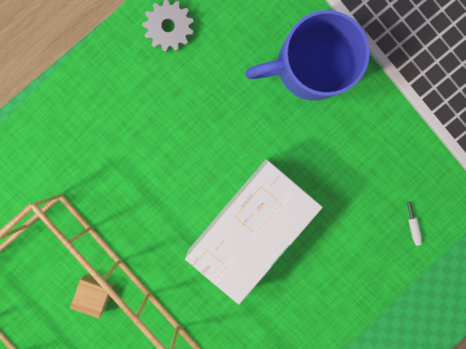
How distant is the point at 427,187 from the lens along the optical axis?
0.867 metres

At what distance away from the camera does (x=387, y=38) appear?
0.842 m

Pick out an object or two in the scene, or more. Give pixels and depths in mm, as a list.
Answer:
- cube (90, 297): 840 mm
- plug (414, 226): 860 mm

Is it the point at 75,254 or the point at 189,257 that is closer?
the point at 75,254

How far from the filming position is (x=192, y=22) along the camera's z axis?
842mm

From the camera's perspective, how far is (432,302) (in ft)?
2.867

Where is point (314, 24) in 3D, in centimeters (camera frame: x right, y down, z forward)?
(8.2, -15.1, 81.8)

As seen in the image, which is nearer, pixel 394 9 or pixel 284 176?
pixel 284 176

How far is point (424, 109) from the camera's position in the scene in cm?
84.9

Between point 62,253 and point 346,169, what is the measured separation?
1.033ft

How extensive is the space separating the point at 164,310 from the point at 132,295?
38 millimetres

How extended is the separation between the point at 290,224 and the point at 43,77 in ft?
1.000

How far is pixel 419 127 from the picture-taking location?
2.834ft

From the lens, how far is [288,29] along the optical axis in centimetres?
85.8

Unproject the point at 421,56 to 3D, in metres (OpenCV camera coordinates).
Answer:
(0.195, -0.122, 0.843)

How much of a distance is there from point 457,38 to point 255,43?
8.25 inches

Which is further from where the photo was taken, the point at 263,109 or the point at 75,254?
the point at 263,109

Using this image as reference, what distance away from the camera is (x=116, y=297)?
0.747m
